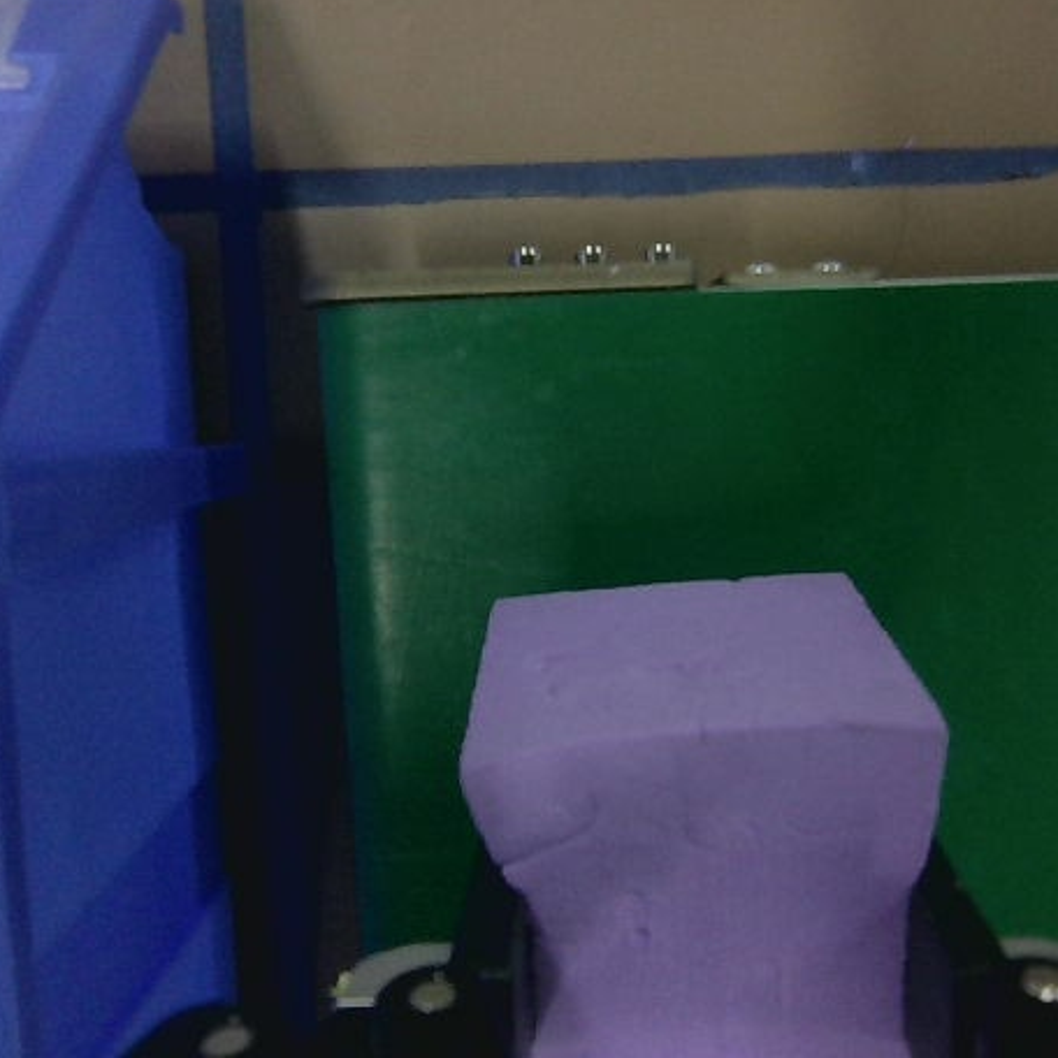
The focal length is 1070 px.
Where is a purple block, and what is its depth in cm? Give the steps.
Position in the image: (704, 762)
Edges: (476, 816), (933, 816)
Size in pixels = 933 - 476 = 457 px
Actual size ≈ 5.7 cm
Depth = focal length · actual size / size in pixels = 1070 · 5.7 / 457 = 13.3 cm
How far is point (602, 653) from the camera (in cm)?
15.2
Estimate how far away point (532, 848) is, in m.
0.134
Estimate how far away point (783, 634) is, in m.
0.154
